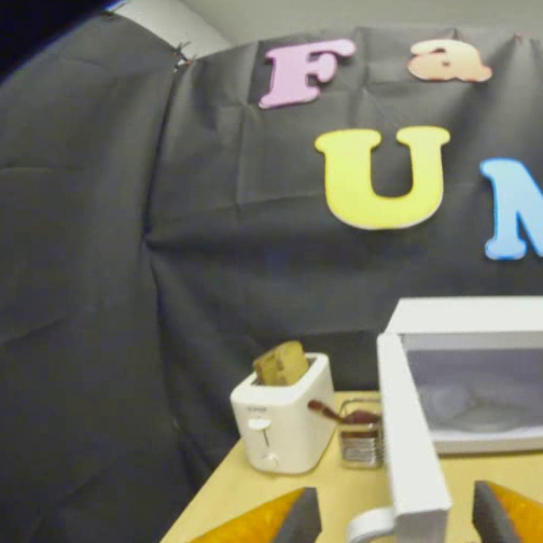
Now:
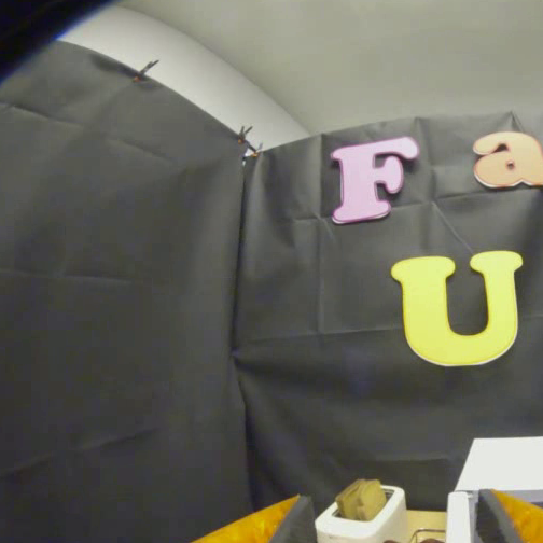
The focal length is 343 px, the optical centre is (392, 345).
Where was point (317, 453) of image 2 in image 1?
[232, 332]
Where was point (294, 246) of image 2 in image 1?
[217, 129]
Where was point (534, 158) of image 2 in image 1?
[471, 60]
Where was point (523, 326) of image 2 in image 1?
[448, 195]
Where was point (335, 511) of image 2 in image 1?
[254, 379]
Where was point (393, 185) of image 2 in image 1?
[325, 76]
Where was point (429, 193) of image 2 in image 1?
[360, 82]
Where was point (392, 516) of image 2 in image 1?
[317, 381]
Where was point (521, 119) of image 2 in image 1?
[463, 33]
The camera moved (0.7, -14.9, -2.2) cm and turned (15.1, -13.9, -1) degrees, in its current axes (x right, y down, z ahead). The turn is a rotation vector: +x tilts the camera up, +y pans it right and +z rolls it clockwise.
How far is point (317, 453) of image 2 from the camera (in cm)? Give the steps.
In image 1: (232, 332)
Lens distortion: too large to triangulate
Estimated depth ~ 88.3 cm
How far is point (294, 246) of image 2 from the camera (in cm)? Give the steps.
In image 1: (217, 129)
Lens distortion: too large to triangulate
Estimated depth ~ 93.8 cm
